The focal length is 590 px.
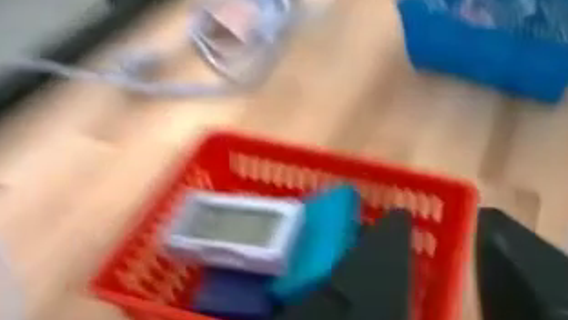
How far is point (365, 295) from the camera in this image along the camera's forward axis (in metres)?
0.072

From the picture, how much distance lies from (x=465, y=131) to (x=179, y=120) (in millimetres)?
203

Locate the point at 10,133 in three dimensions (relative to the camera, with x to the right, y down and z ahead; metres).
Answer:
(-0.180, -0.019, 0.433)

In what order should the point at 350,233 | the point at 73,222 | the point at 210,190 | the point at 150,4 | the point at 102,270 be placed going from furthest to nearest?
the point at 150,4 → the point at 73,222 → the point at 210,190 → the point at 350,233 → the point at 102,270

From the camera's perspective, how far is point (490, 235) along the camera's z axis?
0.293 ft

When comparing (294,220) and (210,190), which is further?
(210,190)

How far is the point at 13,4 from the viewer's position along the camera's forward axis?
2.346m

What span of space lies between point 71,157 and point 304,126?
0.500ft

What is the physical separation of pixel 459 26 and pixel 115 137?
0.842 feet

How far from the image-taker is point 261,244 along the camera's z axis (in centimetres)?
28.5

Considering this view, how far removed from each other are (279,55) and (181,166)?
0.661 ft

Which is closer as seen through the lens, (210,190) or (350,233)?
(350,233)

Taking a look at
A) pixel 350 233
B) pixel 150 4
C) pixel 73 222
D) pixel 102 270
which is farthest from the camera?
pixel 150 4

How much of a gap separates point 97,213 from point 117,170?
3.8cm

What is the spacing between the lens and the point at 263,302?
11.06 inches

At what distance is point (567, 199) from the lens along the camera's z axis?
14.00 inches

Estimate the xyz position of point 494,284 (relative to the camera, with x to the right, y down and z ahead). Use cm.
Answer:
(3.2, 1.9, 8.7)

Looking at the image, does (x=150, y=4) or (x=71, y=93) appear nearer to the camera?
(x=71, y=93)

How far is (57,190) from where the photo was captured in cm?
39.2

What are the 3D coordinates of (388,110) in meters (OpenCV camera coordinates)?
(0.079, -0.038, 0.435)

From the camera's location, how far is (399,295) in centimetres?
7.2

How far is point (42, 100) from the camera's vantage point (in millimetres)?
460

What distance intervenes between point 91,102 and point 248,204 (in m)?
0.203
